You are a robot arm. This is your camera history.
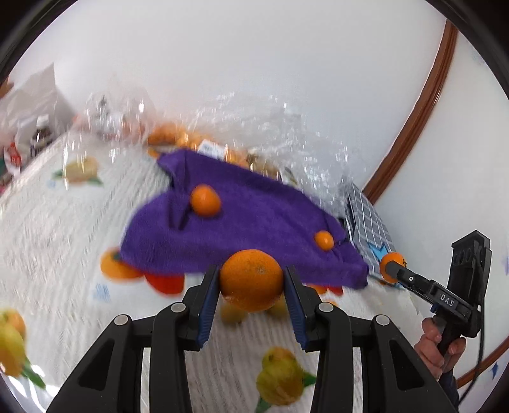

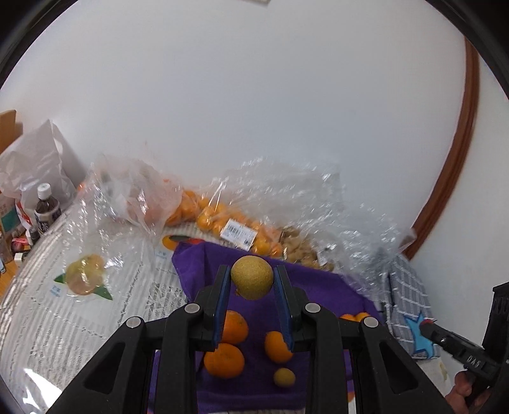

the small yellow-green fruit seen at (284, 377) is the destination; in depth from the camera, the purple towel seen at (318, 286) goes closer
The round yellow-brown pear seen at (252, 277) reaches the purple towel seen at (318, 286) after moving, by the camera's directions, 12 centimetres to the right, 9 centimetres down and 22 centimetres forward.
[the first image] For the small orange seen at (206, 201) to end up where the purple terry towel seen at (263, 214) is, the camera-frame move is 8 centimetres to the right, 1 centimetre down and 10 centimetres forward.
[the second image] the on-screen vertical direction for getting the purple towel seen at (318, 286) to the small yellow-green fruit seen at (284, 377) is down
